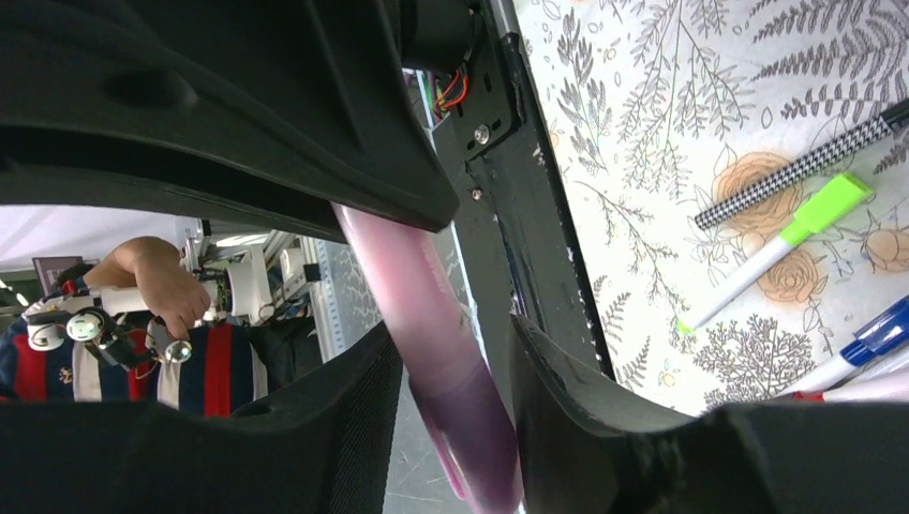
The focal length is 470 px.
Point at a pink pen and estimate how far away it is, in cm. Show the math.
Position in the image: (452, 388)
Opposite edges: (406, 366), (475, 337)
Size in pixels = √((475 - 406)² + (366 - 337)²) = 75 px
Real size ≈ 1.9 cm
Depth = focal length · real size / size in pixels = 470 · 1.9 / 75 = 11.9 cm
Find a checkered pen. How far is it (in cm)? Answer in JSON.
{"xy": [873, 131], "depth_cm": 18.1}
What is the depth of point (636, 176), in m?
0.277
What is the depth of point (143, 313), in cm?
85.0
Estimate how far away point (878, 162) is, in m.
0.188
